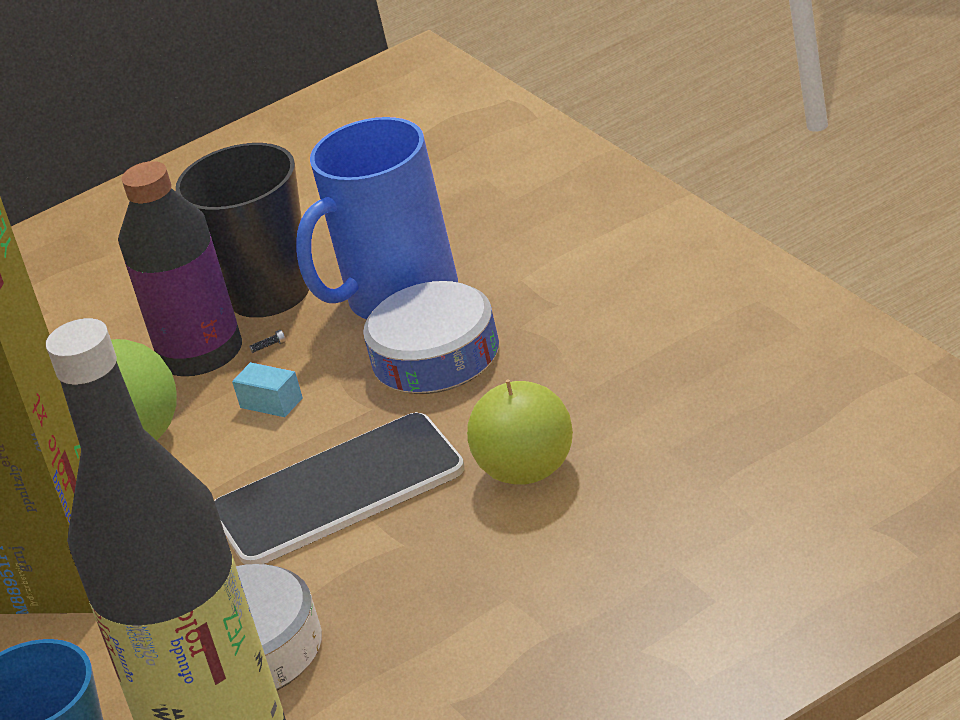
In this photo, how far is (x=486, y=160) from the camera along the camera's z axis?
6.117 ft

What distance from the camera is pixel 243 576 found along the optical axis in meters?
1.47

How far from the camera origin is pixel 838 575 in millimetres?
1424

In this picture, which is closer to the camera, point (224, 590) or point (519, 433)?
point (224, 590)

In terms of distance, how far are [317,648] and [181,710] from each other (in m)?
0.16

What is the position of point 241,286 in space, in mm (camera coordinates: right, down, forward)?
(-163, -50, 1735)

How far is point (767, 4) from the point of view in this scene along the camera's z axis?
3.67 metres

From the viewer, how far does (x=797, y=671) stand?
136.8 cm

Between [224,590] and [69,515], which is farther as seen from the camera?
[69,515]

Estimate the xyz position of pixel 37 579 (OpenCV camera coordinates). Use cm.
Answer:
(-26.4, 13.1, 151.7)

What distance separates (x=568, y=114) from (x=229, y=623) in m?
2.30

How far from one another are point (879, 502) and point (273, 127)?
26.98 inches

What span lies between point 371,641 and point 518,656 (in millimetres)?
91

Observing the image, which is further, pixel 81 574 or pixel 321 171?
pixel 321 171

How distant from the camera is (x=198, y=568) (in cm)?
126.3

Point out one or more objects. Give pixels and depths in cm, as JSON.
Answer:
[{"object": "block", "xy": [267, 389], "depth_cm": 164.2}, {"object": "can", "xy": [431, 337], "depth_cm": 163.0}]

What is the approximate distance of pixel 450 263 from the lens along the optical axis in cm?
172.4

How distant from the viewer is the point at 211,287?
1.69 m
